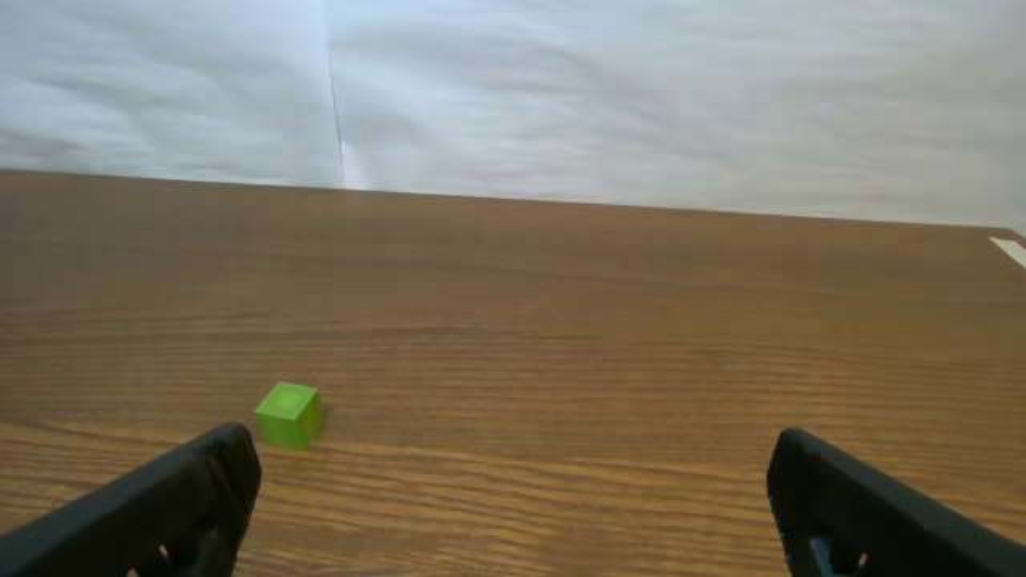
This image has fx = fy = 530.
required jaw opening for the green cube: 1.5 inches
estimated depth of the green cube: 11.8 inches
